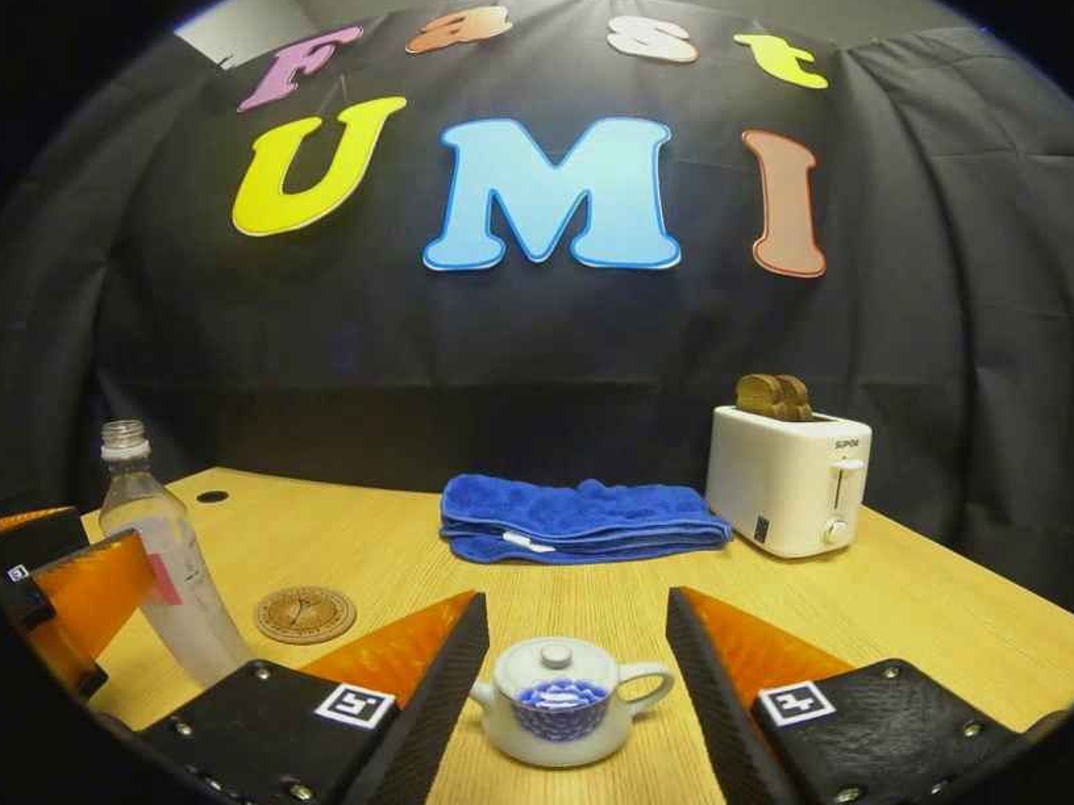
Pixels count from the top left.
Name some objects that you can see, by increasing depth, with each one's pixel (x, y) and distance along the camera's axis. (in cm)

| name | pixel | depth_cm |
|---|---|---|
| white and blue teapot | [549, 701] | 13.8 |
| round brown coaster | [306, 614] | 25.3 |
| white toaster | [792, 489] | 38.6 |
| blue towel | [485, 518] | 46.1 |
| blue letter M | [613, 166] | 56.0 |

